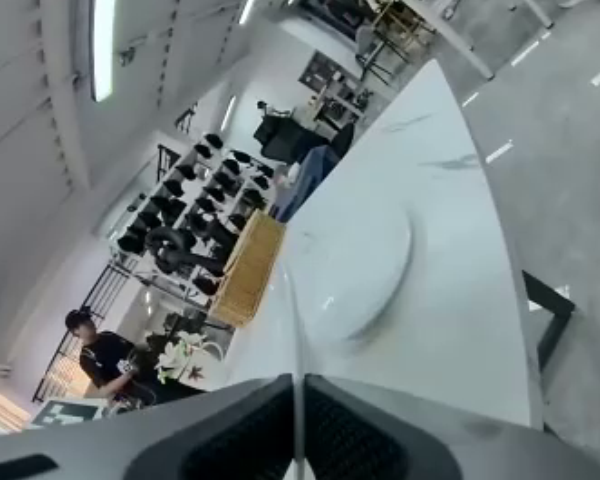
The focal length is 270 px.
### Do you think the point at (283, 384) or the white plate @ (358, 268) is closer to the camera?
the point at (283, 384)

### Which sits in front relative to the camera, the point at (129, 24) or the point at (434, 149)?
the point at (434, 149)

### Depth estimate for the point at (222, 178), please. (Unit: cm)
343.4 cm

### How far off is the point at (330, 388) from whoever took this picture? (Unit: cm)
9.4 cm

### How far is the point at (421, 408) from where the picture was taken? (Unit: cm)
7.7 cm

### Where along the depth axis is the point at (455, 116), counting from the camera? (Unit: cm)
25.5 cm

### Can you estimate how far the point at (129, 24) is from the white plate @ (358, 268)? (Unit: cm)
346.8 cm

